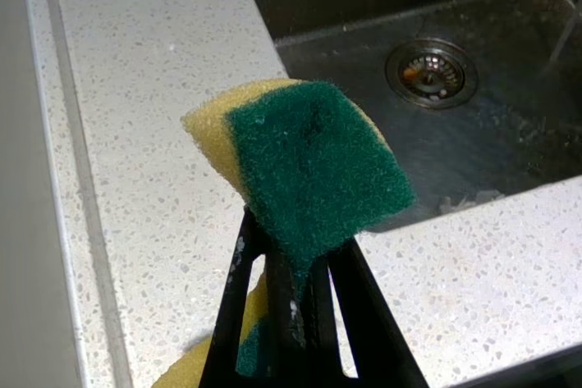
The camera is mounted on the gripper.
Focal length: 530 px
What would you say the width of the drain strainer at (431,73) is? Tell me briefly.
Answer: Just about 113 millimetres.
